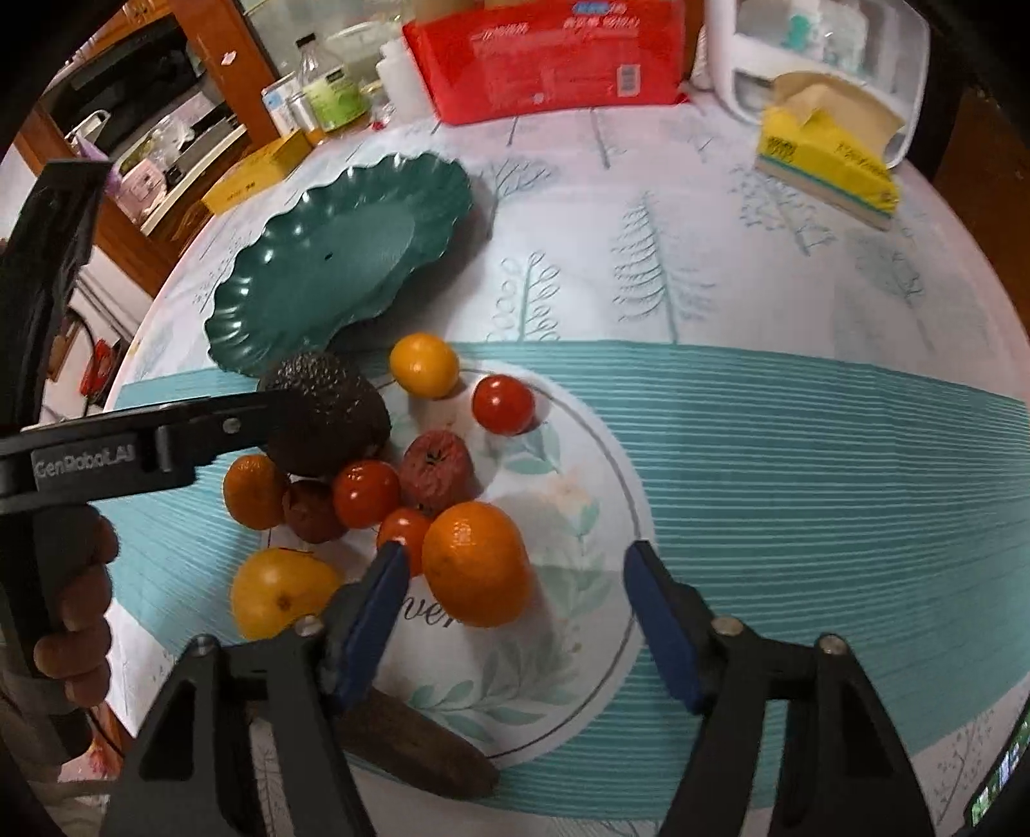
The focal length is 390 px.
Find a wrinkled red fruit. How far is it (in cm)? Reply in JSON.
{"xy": [434, 469], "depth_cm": 15.3}
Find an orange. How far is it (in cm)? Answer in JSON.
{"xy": [477, 568], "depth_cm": 12.3}
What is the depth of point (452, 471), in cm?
15.3
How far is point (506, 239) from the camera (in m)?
0.23
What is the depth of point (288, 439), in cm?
15.1
